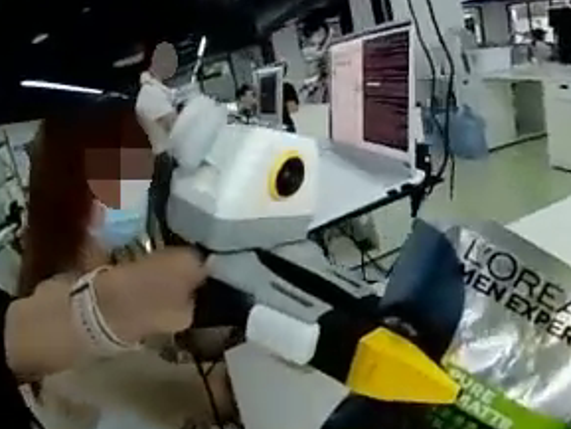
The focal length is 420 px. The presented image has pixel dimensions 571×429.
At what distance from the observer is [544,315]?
139 mm

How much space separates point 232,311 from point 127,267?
0.288ft

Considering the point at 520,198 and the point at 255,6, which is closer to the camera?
the point at 255,6

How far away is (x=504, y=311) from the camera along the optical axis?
0.150 m

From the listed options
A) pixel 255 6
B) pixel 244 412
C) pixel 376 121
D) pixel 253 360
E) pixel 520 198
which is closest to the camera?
pixel 244 412

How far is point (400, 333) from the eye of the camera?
0.598 feet

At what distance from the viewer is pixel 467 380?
0.159 meters

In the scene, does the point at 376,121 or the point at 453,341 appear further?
the point at 376,121

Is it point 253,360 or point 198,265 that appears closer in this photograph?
point 198,265

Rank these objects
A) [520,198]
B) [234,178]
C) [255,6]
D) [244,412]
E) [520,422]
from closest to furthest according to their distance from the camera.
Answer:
[520,422], [234,178], [244,412], [255,6], [520,198]

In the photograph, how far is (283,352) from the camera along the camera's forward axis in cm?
18.3

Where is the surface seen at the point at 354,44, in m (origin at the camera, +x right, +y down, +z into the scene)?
(0.109, -0.315, 0.722)

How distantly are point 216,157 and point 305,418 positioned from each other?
313 millimetres

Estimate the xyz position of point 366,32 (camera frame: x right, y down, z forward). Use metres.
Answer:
(0.121, -0.319, 0.672)

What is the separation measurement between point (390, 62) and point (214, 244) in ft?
1.675

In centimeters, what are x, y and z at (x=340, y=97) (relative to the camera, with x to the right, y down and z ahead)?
(10.1, -23.5, 81.4)

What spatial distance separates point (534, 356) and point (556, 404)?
0.025 meters

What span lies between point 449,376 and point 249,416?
1.104ft

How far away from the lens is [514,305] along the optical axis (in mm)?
147

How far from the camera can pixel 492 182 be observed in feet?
8.851

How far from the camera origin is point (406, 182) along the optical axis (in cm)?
59.5

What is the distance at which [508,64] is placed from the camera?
3138 mm

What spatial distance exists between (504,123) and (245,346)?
135.75 inches
